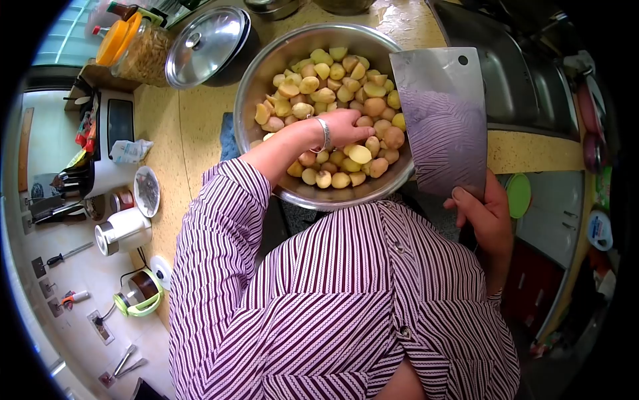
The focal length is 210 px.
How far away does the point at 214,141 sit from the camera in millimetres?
469

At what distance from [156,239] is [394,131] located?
80.1 cm

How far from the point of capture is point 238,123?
33.0 centimetres

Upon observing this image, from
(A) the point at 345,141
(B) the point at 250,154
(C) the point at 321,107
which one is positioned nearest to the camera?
(B) the point at 250,154

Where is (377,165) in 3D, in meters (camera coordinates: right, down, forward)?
(0.107, -0.061, 0.335)

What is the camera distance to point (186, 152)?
490mm

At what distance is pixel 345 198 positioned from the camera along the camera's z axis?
0.381 m

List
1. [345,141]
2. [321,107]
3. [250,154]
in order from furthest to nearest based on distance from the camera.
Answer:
[321,107] > [345,141] > [250,154]

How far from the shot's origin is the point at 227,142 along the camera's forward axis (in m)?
0.448

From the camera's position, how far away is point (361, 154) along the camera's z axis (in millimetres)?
339

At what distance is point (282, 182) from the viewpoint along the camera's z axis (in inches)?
15.09

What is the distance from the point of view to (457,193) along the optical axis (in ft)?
0.689

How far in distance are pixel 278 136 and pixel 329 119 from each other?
84 millimetres

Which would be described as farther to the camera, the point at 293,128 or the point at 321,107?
the point at 321,107

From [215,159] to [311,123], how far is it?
311 millimetres

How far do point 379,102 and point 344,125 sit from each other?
0.088m

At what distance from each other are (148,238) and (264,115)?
2.143 feet

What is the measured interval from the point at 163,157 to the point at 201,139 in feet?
0.573

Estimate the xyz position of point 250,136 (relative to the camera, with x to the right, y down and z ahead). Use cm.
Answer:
(-11.8, -12.1, 35.7)

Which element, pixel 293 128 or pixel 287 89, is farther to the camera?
pixel 287 89

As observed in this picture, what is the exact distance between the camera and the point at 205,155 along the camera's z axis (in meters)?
0.478

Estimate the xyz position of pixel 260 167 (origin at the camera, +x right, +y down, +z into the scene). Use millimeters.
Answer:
(-69, -45, 260)
